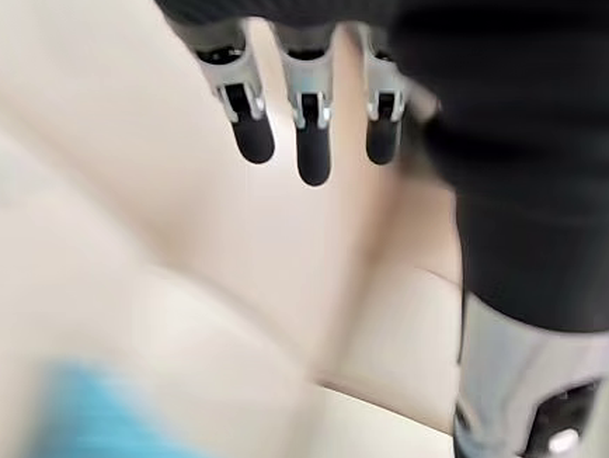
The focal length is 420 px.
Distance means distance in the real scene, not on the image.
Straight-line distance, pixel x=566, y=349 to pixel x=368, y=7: 6 cm.
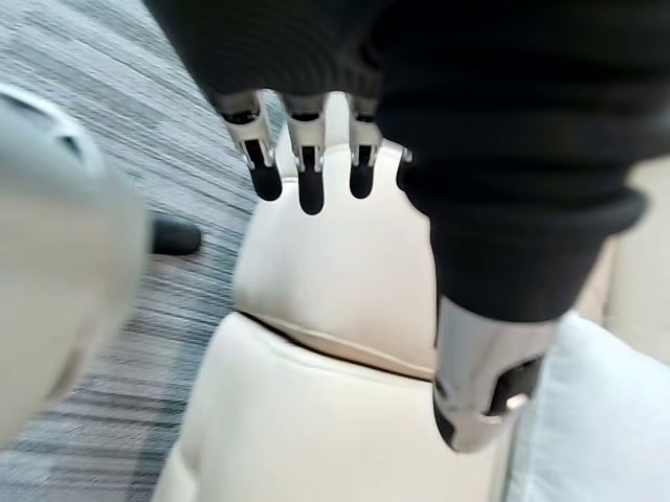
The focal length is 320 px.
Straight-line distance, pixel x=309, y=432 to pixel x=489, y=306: 26 cm.
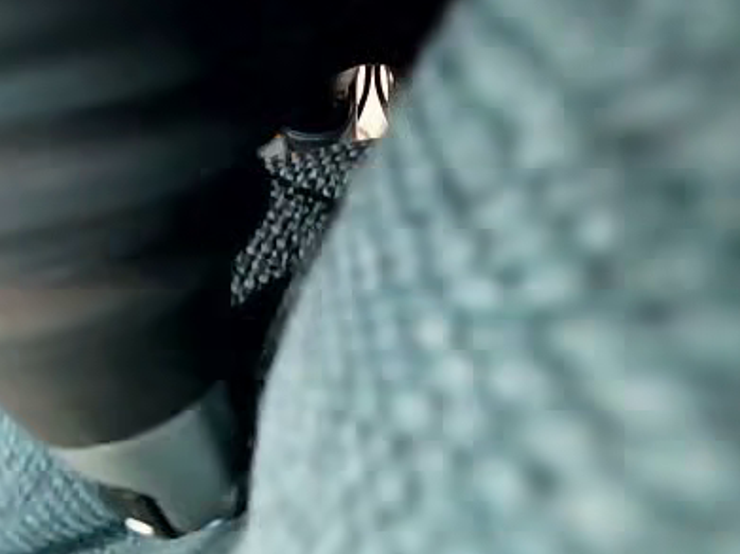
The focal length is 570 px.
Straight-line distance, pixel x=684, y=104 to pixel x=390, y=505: 4 cm.
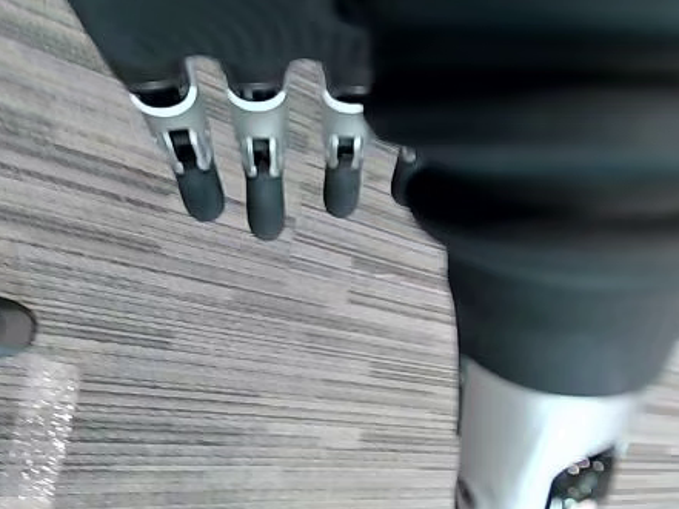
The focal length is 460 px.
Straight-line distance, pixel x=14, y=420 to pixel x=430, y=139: 61 cm.
